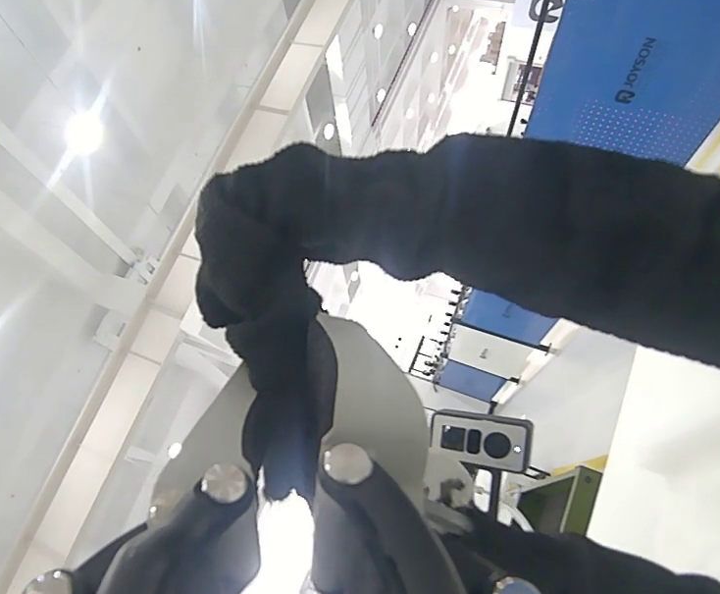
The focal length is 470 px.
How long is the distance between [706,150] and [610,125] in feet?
1.632

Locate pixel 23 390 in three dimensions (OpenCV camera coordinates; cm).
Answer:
(-340.4, 91.1, 421.3)

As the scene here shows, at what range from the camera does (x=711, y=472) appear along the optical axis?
39.8cm

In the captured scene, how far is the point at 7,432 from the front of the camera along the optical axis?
4.105 m

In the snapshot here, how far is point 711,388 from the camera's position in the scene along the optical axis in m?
0.480

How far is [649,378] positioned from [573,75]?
2450mm

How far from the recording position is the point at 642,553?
44.3 cm

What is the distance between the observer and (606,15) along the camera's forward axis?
2.375m

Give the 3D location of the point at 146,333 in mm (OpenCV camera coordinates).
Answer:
(-2409, 396, 5075)

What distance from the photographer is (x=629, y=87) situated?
2603 millimetres

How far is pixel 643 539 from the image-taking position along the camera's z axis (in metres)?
0.454

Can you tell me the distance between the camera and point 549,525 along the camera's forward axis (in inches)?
36.63

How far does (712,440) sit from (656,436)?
6.2 cm

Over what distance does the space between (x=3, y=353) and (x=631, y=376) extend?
4978 mm

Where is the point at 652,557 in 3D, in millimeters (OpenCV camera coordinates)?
(265, 232, 422)

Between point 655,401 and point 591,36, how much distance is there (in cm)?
241.6

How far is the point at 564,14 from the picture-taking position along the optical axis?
2.424 m
